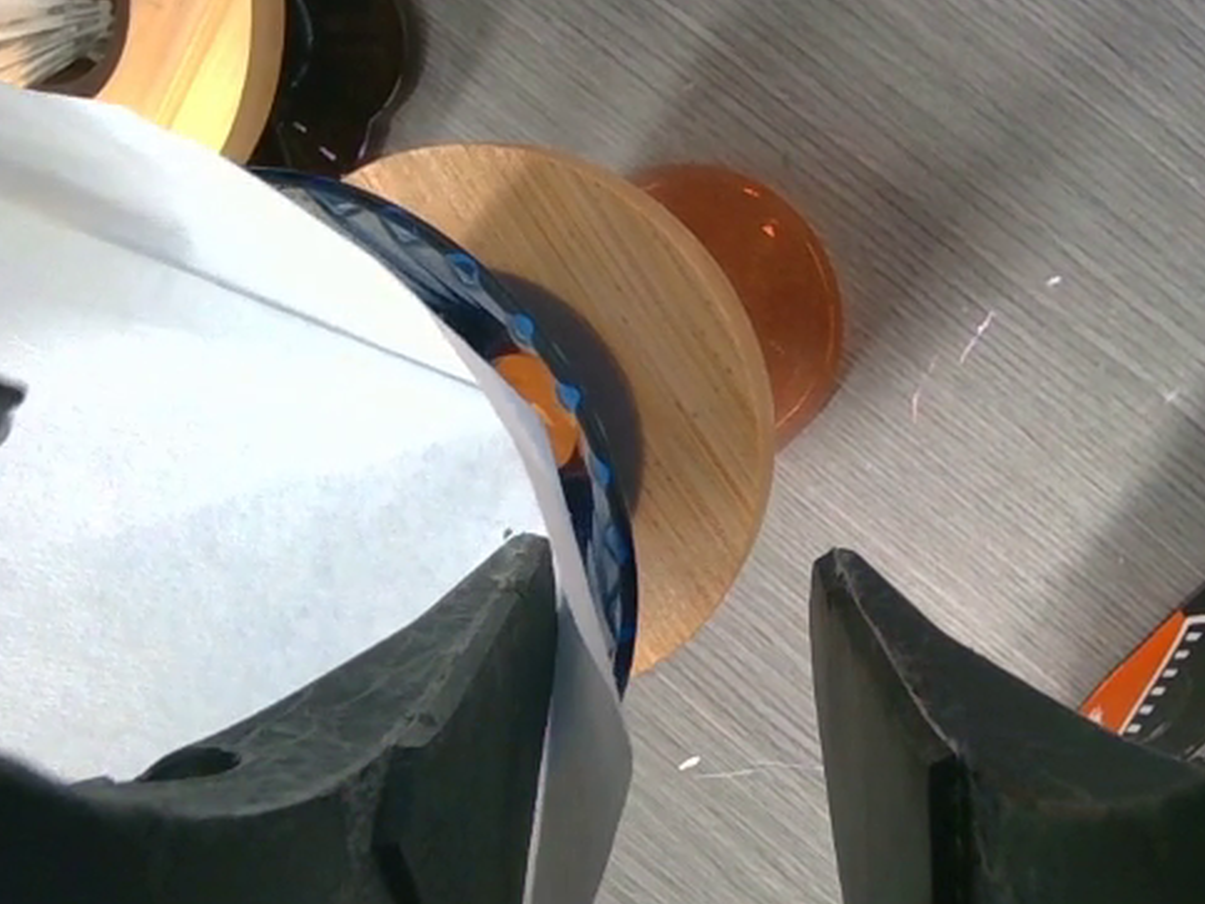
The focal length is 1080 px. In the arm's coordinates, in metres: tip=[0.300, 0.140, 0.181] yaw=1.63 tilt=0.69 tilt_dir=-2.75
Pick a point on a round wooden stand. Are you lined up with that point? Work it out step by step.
Round wooden stand: at (593, 255)
Going straight down, the gripper lands at: (730, 505)
Offset right in the picture ≈ -0.023 m
Offset up in the picture ≈ 0.040 m
Picture right, in the arm's axes = (cos(yaw), sin(yaw)) = (cos(1.63), sin(1.63)) = (-0.059, 0.998)
Picture up, in the arm's axes = (-sin(yaw), cos(yaw)) = (-0.998, -0.059)
Move = offset right * picture right + offset up * picture up = -0.023 * (-0.059, 0.998) + 0.040 * (-0.998, -0.059) = (-0.039, -0.025) m
New position = tip + move = (0.300, 0.140) + (-0.039, -0.025) = (0.261, 0.115) m
Length of the move = sqrt((-0.039)^2 + (-0.025)^2) = 0.046 m
Lined up (within 0.02 m)? 0.046 >= 0.02, so no
